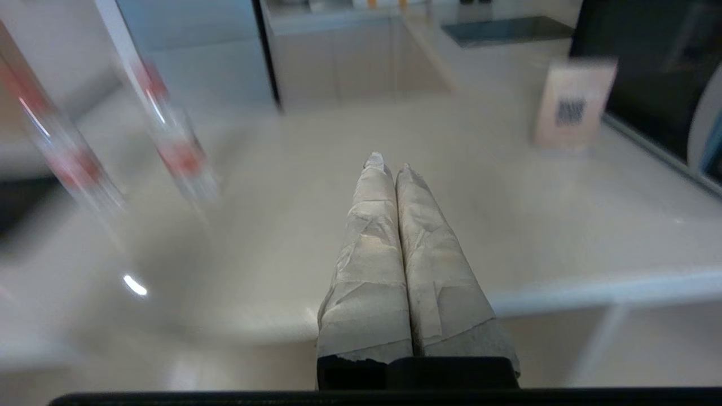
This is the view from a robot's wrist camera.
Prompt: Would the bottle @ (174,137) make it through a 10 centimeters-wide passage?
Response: yes

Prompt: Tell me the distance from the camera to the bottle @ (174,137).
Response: The estimated depth of the bottle @ (174,137) from the camera is 54 centimeters.

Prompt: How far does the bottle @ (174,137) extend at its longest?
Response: The physical length of the bottle @ (174,137) comes to roughly 21 centimeters.

